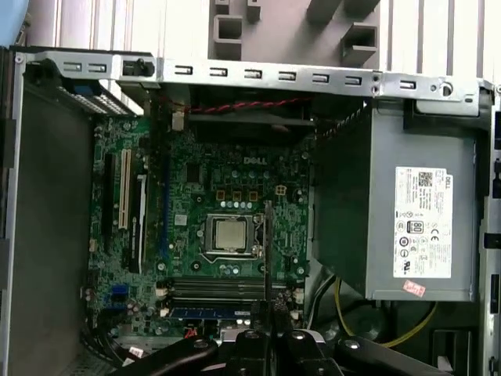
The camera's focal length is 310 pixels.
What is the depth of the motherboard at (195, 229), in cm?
35.0
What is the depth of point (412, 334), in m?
0.29
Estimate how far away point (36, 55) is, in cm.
19.7
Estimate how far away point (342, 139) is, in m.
0.28
